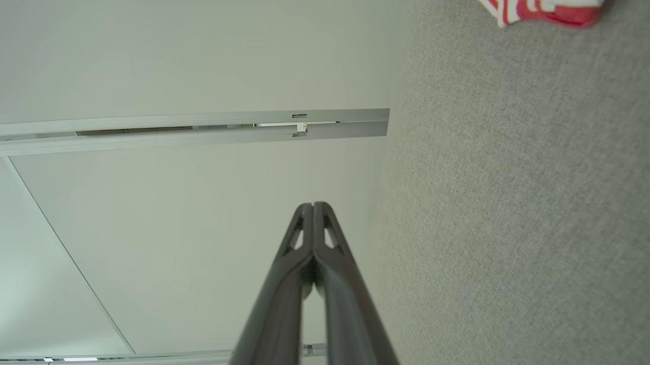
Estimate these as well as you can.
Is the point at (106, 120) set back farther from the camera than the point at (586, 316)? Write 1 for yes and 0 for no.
1
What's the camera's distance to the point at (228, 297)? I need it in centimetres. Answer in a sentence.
The distance between the lens and the point at (228, 297) is 103.6 centimetres.
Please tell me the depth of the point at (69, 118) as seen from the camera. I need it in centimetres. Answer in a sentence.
The range from the camera to the point at (69, 118) is 65.6 centimetres.
